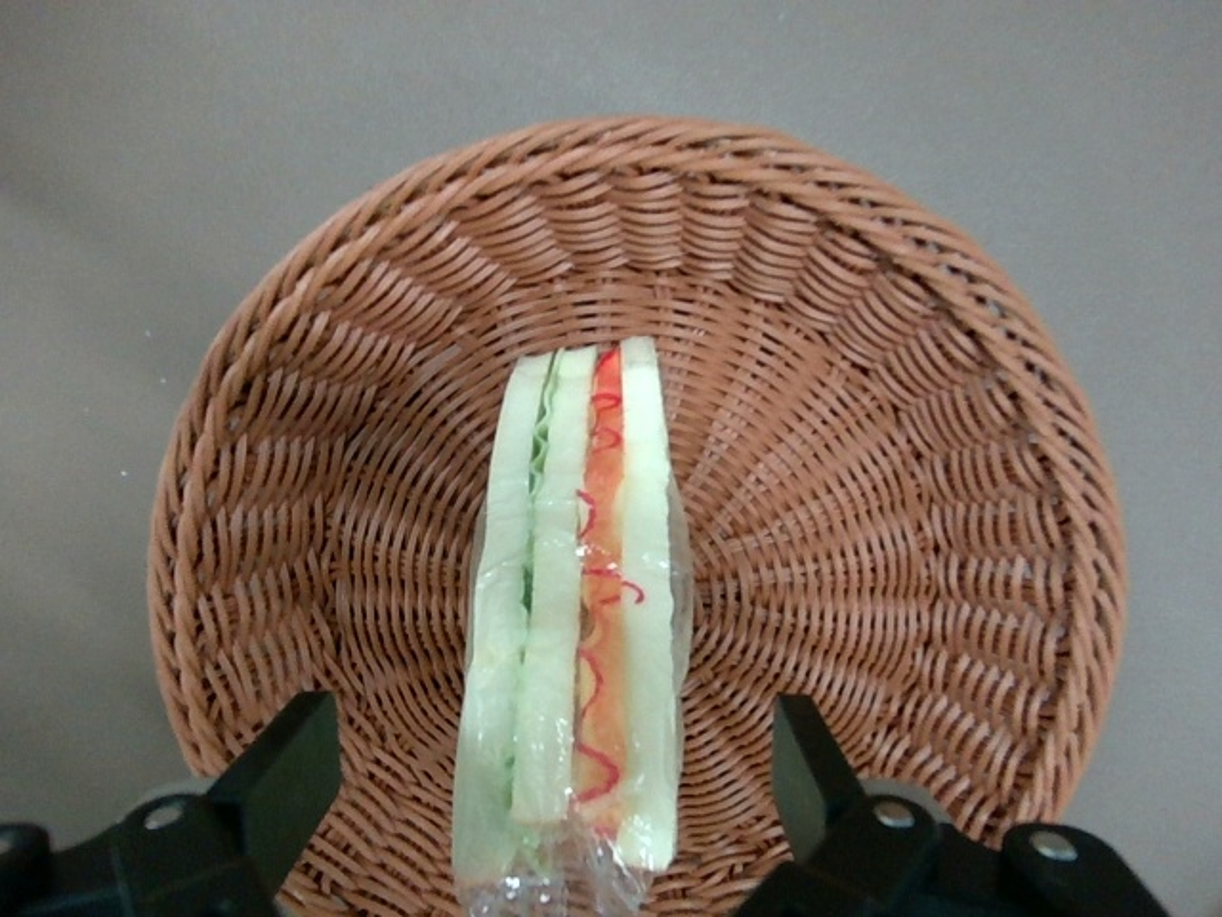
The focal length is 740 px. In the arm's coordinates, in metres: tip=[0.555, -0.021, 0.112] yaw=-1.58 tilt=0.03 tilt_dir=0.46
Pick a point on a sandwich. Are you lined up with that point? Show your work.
Sandwich: at (579, 631)
Where the gripper would land: (561, 705)
Error right in the picture: about 0.003 m
Error up in the picture: about 0.013 m
Picture right, in the arm's axes = (cos(yaw), sin(yaw)) = (cos(-1.58), sin(-1.58)) = (-0.009, -1.000)
Picture up, in the arm's axes = (-sin(yaw), cos(yaw)) = (1.000, -0.009)
Move = error right * picture right + error up * picture up = 0.003 * (-0.009, -1.000) + 0.013 * (1.000, -0.009) = (0.013, -0.003) m
Goal = tip + move = (0.555, -0.021) + (0.013, -0.003) = (0.568, -0.024) m
Length of the move = sqrt(0.013^2 + (-0.003)^2) = 0.013 m
Lined up (within 0.02 m)? 0.013 < 0.02, so yes
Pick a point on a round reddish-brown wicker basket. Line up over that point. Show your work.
Round reddish-brown wicker basket: at (898, 440)
Where the gripper would land: (561, 705)
Error right in the picture: about 0.109 m
Error up in the picture: about 0.049 m
Picture right, in the arm's axes = (cos(yaw), sin(yaw)) = (cos(-1.58), sin(-1.58)) = (-0.009, -1.000)
Picture up, in the arm's axes = (-sin(yaw), cos(yaw)) = (1.000, -0.009)
Move = error right * picture right + error up * picture up = 0.109 * (-0.009, -1.000) + 0.049 * (1.000, -0.009) = (0.048, -0.109) m
Goal = tip + move = (0.555, -0.021) + (0.048, -0.109) = (0.603, -0.130) m
Length of the move = sqrt(0.048^2 + (-0.109)^2) = 0.119 m
Lined up before the move (within 0.02 m)? 0.119 >= 0.02, so no
